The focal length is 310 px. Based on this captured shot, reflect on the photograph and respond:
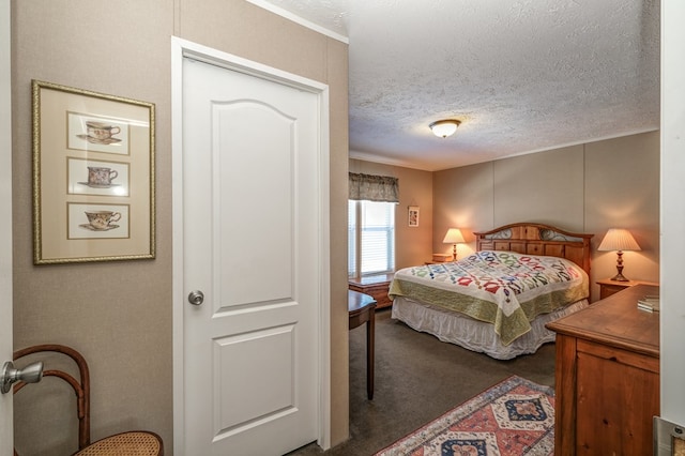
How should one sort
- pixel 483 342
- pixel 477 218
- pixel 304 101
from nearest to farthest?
1. pixel 304 101
2. pixel 483 342
3. pixel 477 218

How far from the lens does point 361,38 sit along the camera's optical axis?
1.93m

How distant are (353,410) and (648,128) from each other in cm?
455

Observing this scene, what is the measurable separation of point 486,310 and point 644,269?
7.45 ft

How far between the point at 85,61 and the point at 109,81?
9 centimetres

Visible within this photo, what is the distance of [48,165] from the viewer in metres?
1.14

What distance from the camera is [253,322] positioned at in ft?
5.35

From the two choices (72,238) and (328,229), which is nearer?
(72,238)

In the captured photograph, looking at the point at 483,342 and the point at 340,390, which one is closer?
the point at 340,390

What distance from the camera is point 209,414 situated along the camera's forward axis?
1.51 m

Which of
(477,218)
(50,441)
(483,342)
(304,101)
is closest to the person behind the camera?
(50,441)

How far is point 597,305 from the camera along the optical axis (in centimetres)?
167

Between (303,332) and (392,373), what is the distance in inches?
56.1

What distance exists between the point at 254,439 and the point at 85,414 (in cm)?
80

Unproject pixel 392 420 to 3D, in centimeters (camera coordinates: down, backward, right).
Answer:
(131, -214, 34)

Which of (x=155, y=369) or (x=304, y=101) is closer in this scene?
(x=155, y=369)

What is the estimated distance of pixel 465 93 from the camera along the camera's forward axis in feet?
9.04

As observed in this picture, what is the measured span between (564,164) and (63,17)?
5.30 metres

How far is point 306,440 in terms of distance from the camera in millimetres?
1812

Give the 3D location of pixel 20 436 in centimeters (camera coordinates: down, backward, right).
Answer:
(73, -111, -113)

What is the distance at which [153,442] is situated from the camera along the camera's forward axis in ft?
3.88

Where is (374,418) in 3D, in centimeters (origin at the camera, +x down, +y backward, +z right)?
(131, -216, 22)

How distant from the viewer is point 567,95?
2777mm
